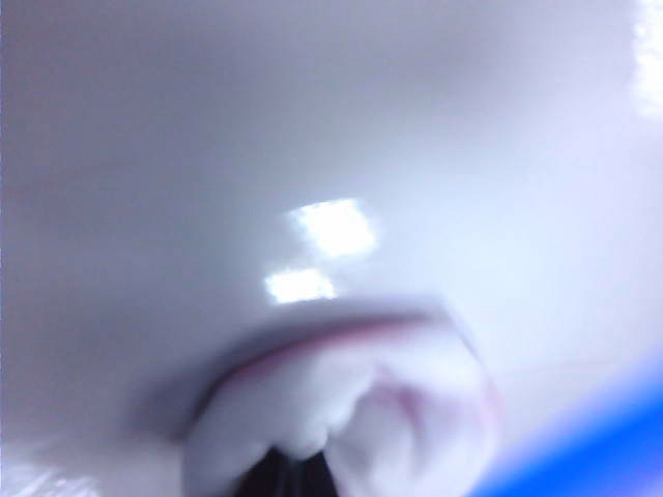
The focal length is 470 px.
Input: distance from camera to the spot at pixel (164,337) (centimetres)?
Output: 9.3 cm
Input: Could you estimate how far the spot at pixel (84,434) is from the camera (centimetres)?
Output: 9.7 cm
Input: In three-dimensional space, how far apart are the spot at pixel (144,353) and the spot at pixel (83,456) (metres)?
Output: 0.029 m
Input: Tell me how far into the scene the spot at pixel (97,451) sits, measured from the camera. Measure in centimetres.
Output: 10.1 cm
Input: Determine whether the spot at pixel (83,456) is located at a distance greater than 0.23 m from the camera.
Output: no
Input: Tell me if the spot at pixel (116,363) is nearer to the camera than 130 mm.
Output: yes
